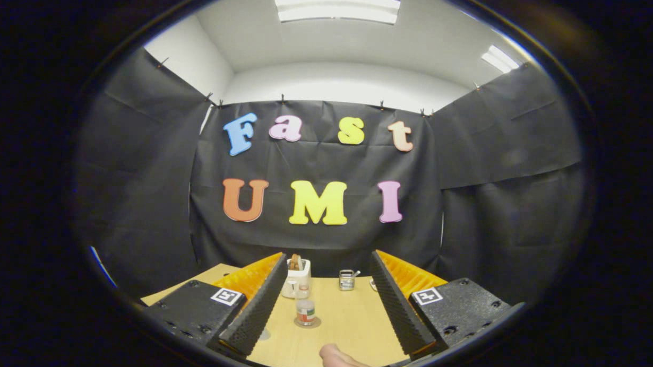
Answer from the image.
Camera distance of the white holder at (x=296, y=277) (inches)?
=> approx. 23.8 inches
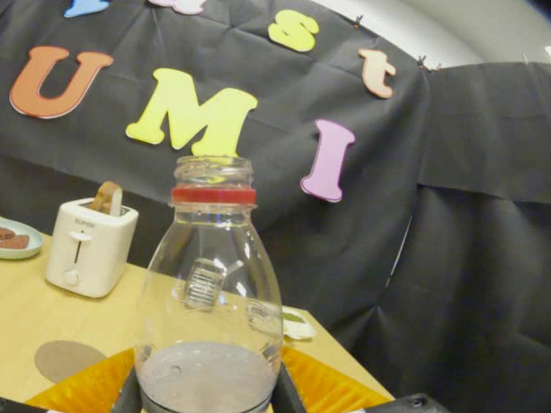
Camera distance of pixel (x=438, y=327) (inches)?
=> approx. 31.7 inches
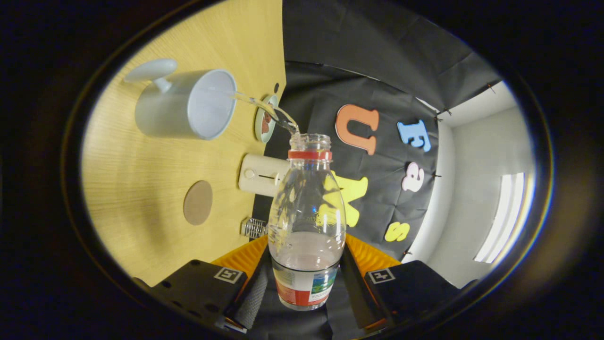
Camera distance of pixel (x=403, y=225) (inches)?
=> approx. 40.9 inches
